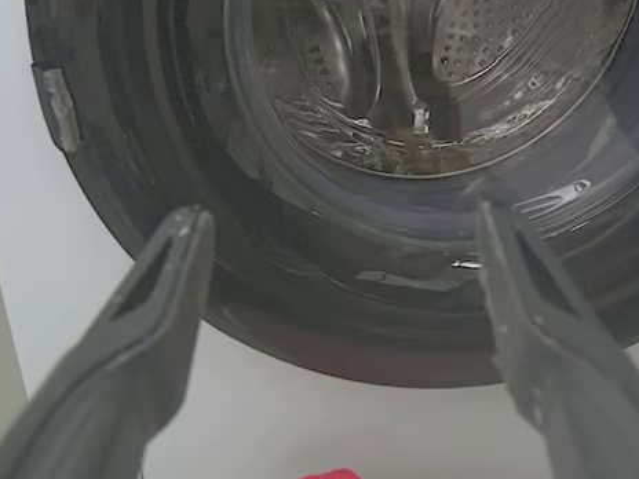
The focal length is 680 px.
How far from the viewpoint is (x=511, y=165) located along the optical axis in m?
0.495

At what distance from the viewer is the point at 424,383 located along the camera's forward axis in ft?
1.677

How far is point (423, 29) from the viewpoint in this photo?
0.448 metres

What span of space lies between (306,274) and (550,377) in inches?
15.52

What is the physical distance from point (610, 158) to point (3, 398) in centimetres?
73.1

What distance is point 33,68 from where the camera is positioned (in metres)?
0.372

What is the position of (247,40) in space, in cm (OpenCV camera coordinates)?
(-4.4, -12.2, 41.0)

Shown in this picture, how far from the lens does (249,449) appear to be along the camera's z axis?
0.606 metres

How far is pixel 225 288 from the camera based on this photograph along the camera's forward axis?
457mm

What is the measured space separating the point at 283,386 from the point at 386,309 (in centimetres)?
12.9

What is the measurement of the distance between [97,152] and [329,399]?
28.9 cm

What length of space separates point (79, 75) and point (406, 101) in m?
0.218

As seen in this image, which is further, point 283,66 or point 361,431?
point 361,431

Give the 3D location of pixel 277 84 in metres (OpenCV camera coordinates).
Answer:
(-0.027, -0.102, 0.440)

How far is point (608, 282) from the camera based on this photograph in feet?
1.570

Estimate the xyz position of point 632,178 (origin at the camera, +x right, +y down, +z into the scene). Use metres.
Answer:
(0.219, -0.043, 0.458)

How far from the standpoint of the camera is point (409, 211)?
19.31 inches

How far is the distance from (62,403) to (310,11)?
38.9 centimetres

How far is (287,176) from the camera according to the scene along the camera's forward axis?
17.85 inches

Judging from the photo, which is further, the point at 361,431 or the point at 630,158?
the point at 361,431
